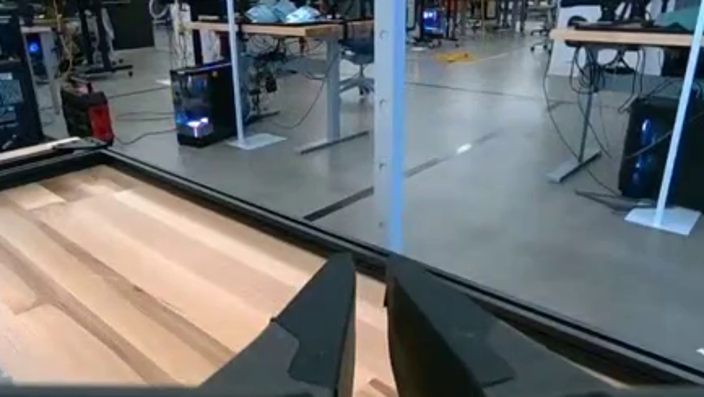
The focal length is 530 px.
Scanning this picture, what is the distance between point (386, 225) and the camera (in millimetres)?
676

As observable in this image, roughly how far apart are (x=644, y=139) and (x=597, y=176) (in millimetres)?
452

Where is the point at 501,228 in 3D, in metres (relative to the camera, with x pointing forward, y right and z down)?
(2.503, 0.694, 0.139)

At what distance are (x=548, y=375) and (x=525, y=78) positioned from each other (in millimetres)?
5629

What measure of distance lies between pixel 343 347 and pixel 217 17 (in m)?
4.48

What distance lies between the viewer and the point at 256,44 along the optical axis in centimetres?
429.6

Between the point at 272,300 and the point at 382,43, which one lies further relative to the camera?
the point at 382,43

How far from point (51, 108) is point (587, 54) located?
13.314 feet

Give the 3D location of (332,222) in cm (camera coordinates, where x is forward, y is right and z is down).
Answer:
(264.0, -10.1, 11.6)

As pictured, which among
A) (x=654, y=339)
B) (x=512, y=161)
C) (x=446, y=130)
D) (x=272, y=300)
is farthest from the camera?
(x=446, y=130)

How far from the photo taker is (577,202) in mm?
2774

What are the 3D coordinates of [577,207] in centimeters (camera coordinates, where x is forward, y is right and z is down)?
(270.8, 113.2, 4.3)

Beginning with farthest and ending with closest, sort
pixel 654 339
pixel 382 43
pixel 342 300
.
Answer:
pixel 654 339 > pixel 382 43 > pixel 342 300

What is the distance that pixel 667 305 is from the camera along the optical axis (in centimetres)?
191.2

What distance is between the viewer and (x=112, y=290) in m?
0.45

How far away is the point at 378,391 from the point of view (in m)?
0.34

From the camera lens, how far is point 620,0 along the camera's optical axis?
2.88 m

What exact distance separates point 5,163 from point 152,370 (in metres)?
0.54

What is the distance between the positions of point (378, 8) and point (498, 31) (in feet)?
18.01

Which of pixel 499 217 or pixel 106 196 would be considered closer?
pixel 106 196

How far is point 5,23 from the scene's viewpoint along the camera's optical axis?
128.62 inches

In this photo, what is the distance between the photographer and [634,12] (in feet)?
9.24
